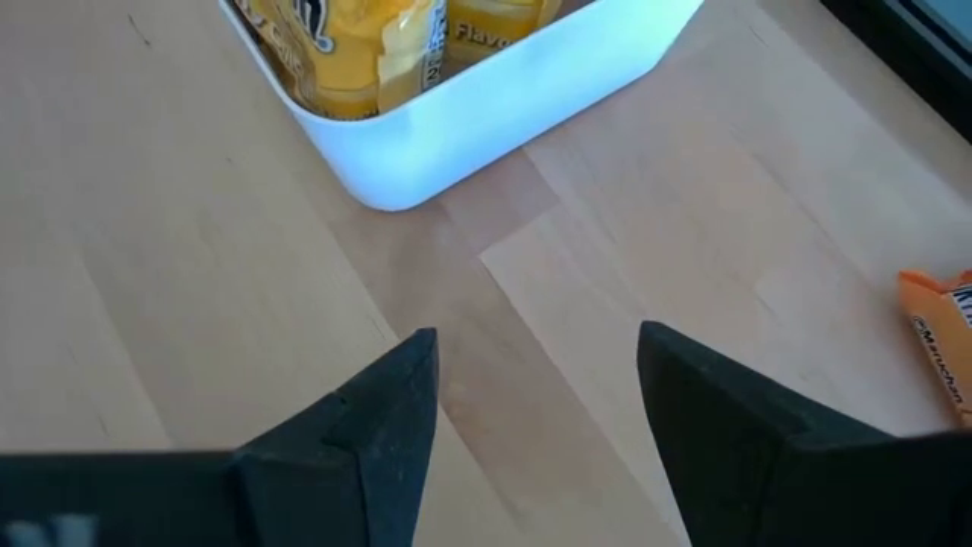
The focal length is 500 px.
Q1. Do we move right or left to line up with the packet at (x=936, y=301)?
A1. right

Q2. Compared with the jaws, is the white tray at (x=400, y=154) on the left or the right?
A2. left

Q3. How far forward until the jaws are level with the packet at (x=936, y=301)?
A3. approx. 3.4 in

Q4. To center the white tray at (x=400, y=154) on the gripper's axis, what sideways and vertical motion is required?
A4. left 1.6 in; up 1.4 in

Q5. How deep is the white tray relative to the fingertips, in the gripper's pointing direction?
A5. approx. 2.9 in

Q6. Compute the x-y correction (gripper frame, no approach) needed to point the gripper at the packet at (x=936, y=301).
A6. right 6.7 in; down 0.9 in

